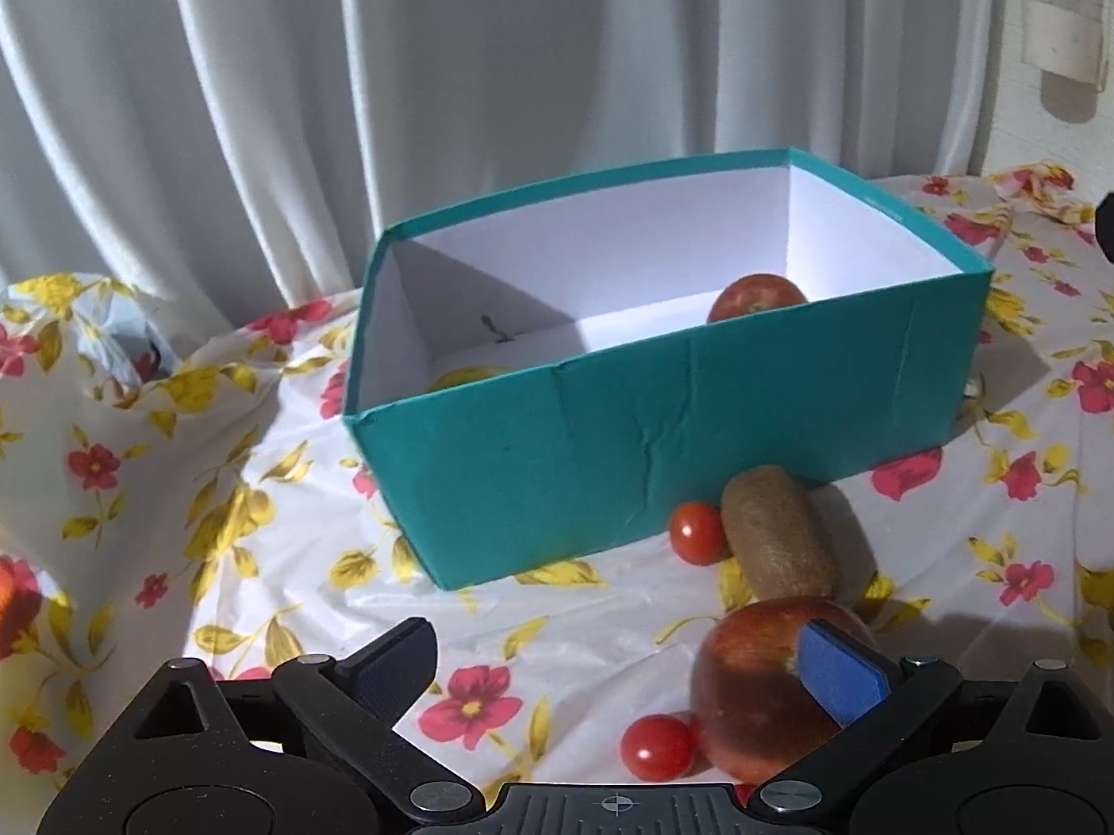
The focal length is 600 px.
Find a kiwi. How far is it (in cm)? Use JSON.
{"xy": [778, 538], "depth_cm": 23.2}
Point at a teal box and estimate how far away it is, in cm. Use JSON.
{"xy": [628, 410], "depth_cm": 22.0}
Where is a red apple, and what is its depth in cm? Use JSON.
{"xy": [761, 292], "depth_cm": 31.9}
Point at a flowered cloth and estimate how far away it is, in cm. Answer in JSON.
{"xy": [166, 506], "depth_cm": 34.2}
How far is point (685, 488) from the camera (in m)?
0.261
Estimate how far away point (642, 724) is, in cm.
20.2
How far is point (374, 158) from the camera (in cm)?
40.9
